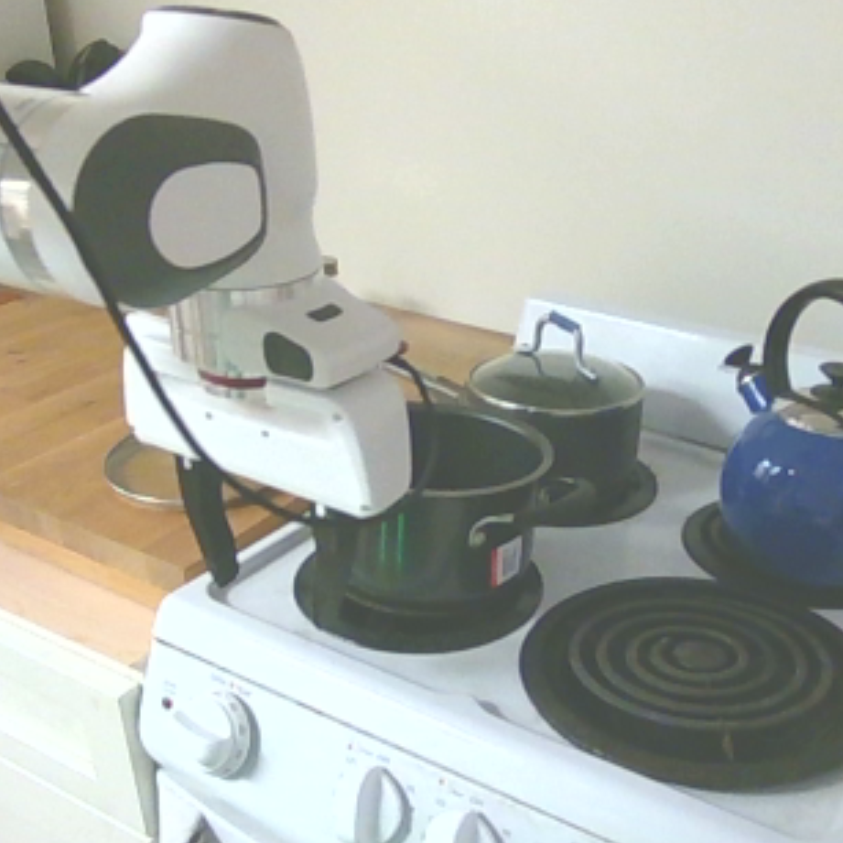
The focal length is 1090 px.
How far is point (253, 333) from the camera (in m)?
0.568
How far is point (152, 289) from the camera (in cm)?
48.7
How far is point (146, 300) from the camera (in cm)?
49.2
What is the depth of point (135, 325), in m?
0.670
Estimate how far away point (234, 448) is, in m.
0.641
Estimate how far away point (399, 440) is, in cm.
60.0
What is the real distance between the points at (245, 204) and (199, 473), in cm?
22.0
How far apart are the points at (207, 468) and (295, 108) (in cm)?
23.3
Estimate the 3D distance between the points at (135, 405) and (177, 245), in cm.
21.9
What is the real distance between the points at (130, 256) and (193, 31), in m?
0.121
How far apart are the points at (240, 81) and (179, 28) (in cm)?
3.5
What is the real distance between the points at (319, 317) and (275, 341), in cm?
2.9
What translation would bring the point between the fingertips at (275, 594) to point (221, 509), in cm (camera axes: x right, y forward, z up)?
-3.4, -0.6, 5.5
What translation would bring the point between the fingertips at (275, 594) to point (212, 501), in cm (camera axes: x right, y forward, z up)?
-3.8, -1.4, 6.0
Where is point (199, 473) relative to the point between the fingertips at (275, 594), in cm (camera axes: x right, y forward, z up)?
-4.4, -2.3, 7.8
